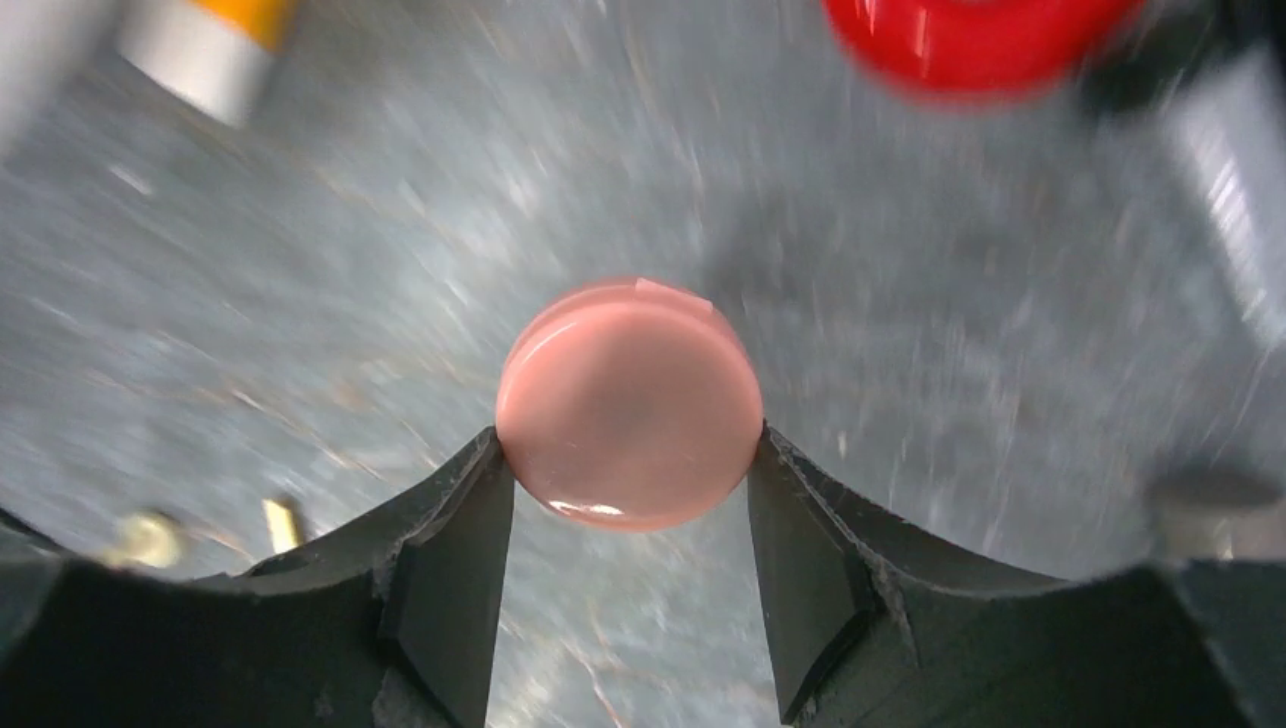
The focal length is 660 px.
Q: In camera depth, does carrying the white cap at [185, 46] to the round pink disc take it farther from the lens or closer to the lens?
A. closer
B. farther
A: A
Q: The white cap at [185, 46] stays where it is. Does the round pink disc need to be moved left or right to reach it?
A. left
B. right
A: A
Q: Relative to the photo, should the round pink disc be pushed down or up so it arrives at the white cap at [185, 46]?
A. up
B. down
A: A
